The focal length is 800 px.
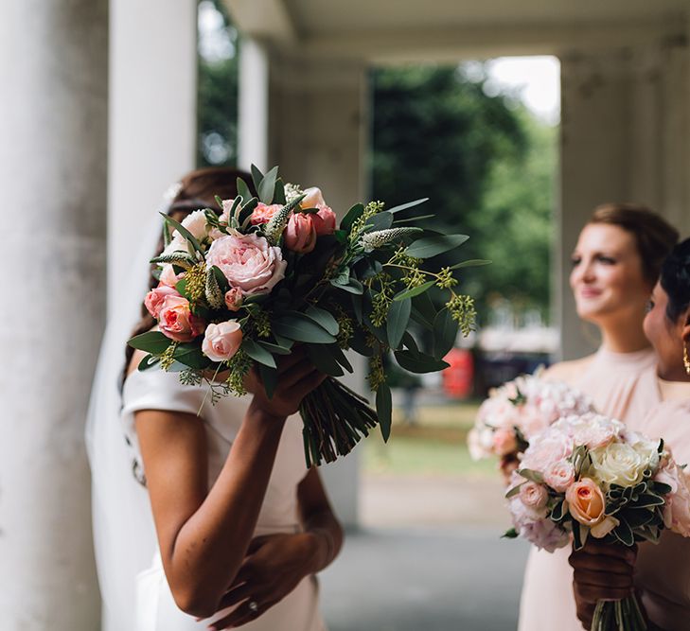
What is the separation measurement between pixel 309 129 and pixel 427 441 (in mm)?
8995

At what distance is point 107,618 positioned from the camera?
8.19 feet

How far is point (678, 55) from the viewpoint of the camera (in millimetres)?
6902

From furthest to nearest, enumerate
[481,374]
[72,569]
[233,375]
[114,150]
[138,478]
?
[481,374], [114,150], [72,569], [138,478], [233,375]

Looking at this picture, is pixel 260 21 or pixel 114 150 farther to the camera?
pixel 260 21

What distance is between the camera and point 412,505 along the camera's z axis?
33.0 ft

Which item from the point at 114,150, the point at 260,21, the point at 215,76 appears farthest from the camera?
the point at 215,76

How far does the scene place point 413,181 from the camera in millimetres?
17891

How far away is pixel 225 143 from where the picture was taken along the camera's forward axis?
45.2 feet

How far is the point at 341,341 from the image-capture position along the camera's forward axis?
5.02 ft

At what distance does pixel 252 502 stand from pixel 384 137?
17.0 meters

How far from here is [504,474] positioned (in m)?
2.91

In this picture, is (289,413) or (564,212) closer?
(289,413)

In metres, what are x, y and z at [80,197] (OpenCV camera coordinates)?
(-0.97, -0.43, 2.93)

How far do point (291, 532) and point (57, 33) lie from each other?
201 cm

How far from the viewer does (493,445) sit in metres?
2.90

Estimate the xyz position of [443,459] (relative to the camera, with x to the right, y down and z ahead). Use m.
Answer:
(1.69, 2.47, 13.68)

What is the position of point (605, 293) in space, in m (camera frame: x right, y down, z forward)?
(1.02, -0.09, 3.13)

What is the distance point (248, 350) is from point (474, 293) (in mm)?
18516

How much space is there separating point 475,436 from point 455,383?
17.2 metres

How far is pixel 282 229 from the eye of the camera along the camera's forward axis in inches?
59.6

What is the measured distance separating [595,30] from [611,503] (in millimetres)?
6511

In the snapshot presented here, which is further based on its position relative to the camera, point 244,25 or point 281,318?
point 244,25
